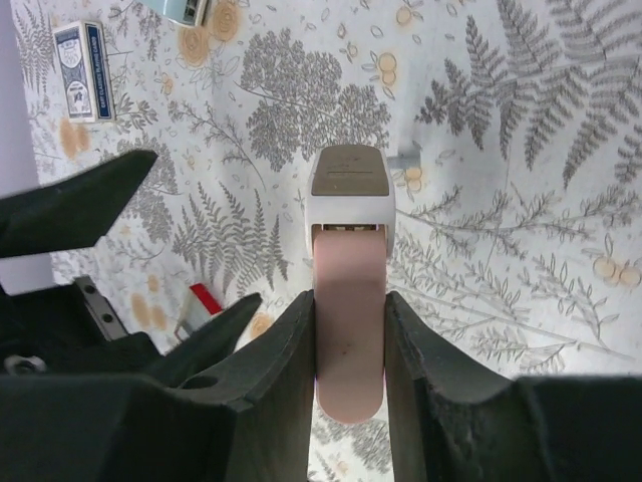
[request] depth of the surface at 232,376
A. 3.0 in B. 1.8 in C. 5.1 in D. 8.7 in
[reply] A.
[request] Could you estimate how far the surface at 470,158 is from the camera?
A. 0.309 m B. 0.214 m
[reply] B.
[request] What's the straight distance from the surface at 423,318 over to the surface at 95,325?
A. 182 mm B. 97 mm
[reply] A.
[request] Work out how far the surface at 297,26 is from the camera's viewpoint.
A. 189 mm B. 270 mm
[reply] B.
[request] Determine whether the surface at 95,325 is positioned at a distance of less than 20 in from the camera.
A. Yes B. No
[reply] A.
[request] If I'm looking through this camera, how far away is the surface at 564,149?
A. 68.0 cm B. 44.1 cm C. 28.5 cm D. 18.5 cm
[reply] D.
